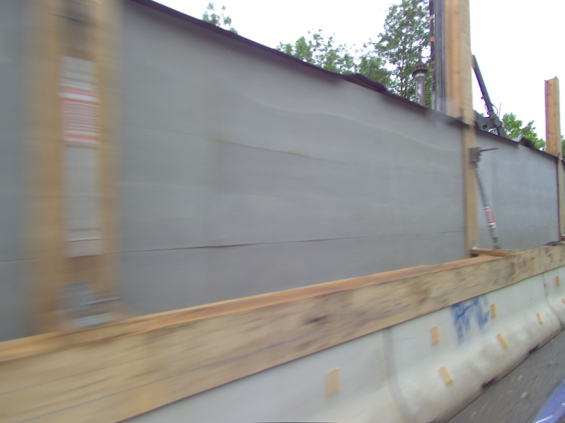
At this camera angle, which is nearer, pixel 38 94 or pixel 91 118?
pixel 38 94

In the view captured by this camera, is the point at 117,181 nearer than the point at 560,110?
Yes

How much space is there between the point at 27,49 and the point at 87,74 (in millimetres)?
234

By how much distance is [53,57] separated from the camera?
1608mm

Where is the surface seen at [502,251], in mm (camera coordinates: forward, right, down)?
(4718, 3042, 529)

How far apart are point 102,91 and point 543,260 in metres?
5.25

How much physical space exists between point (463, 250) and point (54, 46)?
411 cm

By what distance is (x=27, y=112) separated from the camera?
1.56 meters

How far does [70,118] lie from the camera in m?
1.66

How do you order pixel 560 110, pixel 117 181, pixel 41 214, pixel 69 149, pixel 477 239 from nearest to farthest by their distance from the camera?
pixel 41 214, pixel 69 149, pixel 117 181, pixel 477 239, pixel 560 110

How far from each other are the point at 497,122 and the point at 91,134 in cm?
1696

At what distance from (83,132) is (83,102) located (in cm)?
13

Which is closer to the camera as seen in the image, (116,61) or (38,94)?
(38,94)

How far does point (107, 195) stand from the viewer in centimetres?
176

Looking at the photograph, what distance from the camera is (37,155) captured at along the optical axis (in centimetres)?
158

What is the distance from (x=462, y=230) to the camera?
3974mm

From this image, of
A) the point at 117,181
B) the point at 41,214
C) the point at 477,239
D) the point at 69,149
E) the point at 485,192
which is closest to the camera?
the point at 41,214

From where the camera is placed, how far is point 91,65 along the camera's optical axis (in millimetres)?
1712

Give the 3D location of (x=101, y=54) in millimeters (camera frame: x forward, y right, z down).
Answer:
(1735, -878, -735)

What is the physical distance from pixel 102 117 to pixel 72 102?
14 cm

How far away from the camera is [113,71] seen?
1.77 metres

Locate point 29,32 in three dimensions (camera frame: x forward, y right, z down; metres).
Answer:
(1.58, -1.11, -0.76)

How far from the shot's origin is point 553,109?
22.4 feet
